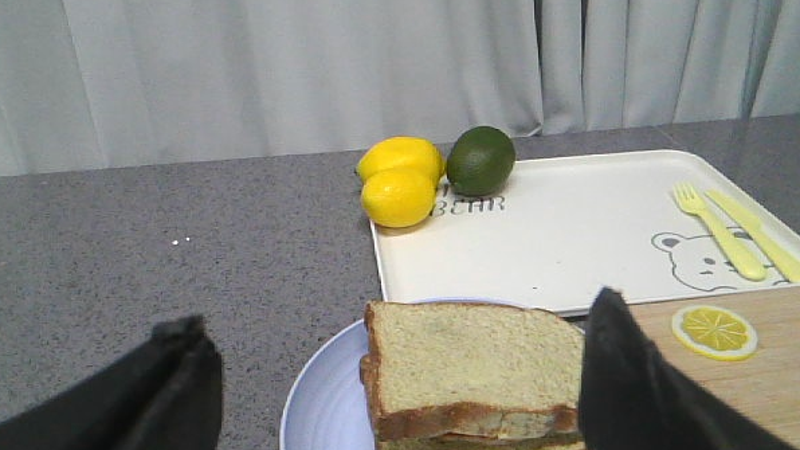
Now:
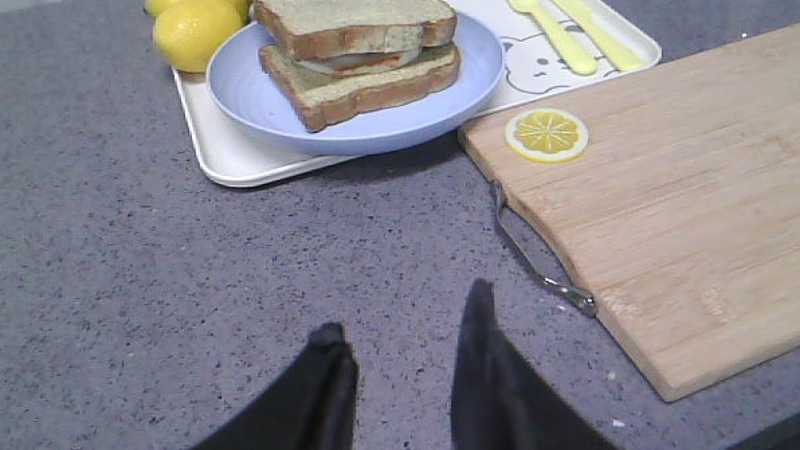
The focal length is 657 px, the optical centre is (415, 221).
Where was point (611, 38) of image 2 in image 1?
[781, 249]
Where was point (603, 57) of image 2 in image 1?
[772, 266]
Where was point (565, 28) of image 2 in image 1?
[733, 234]
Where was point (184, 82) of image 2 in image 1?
[378, 234]
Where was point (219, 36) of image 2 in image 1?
[414, 202]
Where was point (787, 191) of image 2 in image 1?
out of view
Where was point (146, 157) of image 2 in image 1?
[339, 293]
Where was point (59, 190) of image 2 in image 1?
[265, 309]
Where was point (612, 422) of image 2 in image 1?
out of view
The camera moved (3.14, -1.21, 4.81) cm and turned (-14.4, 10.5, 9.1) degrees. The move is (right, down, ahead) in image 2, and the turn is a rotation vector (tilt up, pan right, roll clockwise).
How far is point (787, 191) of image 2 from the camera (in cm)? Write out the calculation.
Same point in image 1: out of view, so can't triangulate
Estimated depth ≈ 41.5 cm
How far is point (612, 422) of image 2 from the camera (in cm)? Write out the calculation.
Same point in image 1: out of view, so can't triangulate
Estimated depth ≈ 32.4 cm
